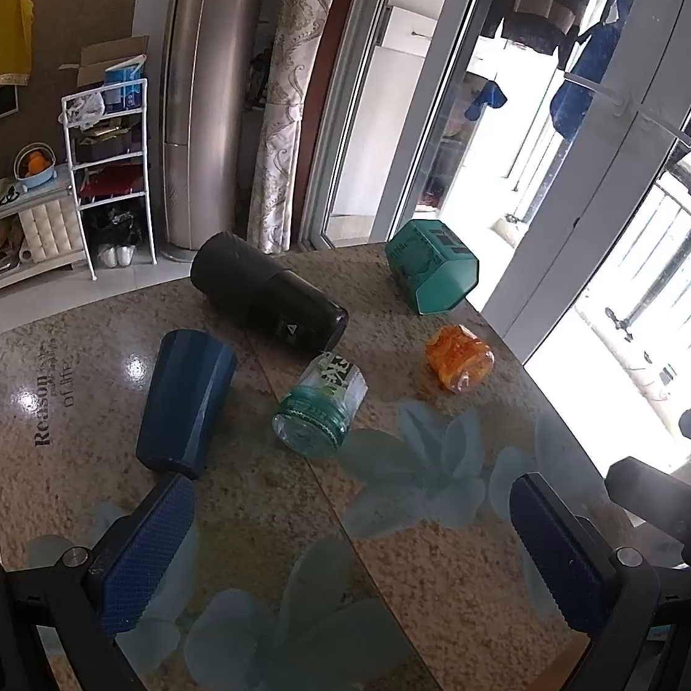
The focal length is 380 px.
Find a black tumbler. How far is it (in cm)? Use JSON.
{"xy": [268, 301], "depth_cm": 36.8}
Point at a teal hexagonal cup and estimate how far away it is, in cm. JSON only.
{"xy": [431, 266], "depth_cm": 43.9}
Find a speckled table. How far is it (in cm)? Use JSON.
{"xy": [428, 550], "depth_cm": 31.3}
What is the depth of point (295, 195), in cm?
157.0
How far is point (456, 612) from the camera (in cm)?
27.8
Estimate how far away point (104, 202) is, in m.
1.152
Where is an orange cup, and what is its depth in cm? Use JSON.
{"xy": [457, 359], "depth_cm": 38.9}
